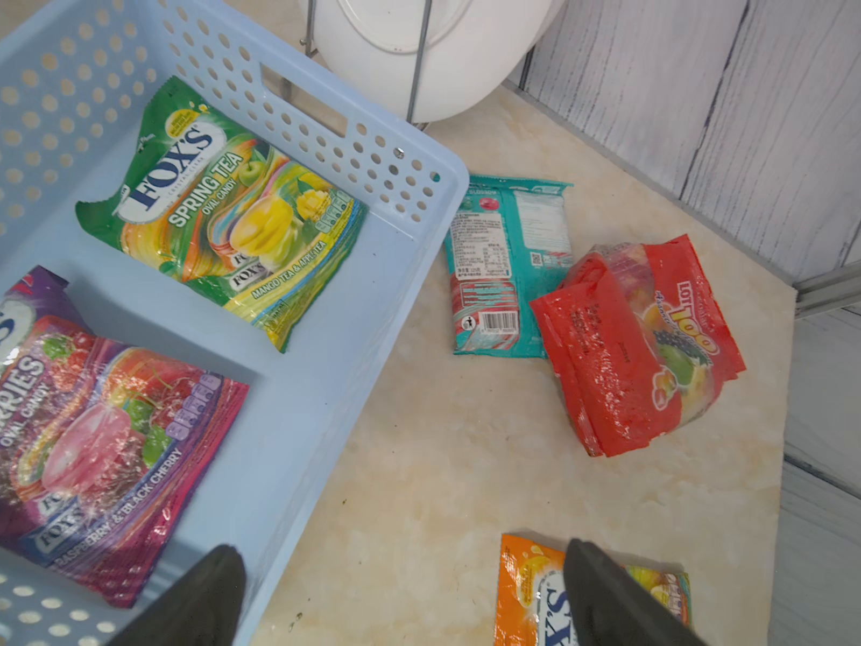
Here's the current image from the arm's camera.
Is the teal candy bag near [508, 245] within 4.6 centimetres of the gripper's line of approach? True or false?
false

To get my fingers lined up with the light blue basket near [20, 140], which way and how far do I move sideways? No need to be exact. Don't use digits.
twenty-three centimetres left

Tool tip moves 20 centimetres along its heading. Still short of the light blue basket afterwards? True or false?
false

How far is the teal candy bag in front of your fingers, counting only the gripper's forward direction? No need to be exact. Don't use digits.
twenty-five centimetres

